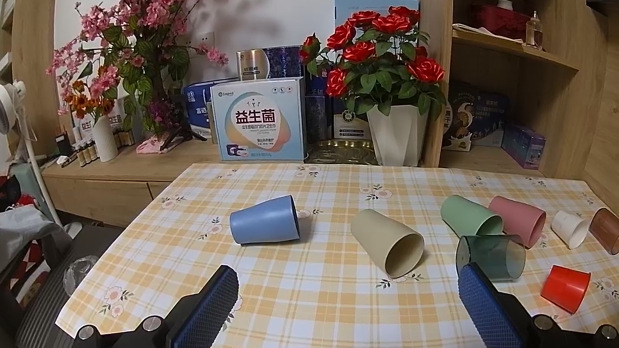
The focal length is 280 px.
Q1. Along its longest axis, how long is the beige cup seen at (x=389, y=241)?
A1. Physically, the beige cup seen at (x=389, y=241) is about 12.3 centimeters in length.

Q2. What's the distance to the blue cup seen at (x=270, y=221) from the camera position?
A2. The distance from the camera to the blue cup seen at (x=270, y=221) is 40.3 centimeters.

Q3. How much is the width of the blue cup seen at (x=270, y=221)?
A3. Width-wise, the blue cup seen at (x=270, y=221) comes in at 6.3 centimeters.

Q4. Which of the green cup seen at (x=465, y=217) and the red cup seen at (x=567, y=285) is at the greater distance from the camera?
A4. Given the green cup seen at (x=465, y=217) and the red cup seen at (x=567, y=285), the farther one from the lens is the green cup.

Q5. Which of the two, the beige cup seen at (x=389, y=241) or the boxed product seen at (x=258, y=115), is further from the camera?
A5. Of the beige cup seen at (x=389, y=241) and the boxed product seen at (x=258, y=115), the one farther from the camera is the boxed product.

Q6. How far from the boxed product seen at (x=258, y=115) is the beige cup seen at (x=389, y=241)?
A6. Between the beige cup seen at (x=389, y=241) and the boxed product seen at (x=258, y=115), the distance is 56.2 centimeters.

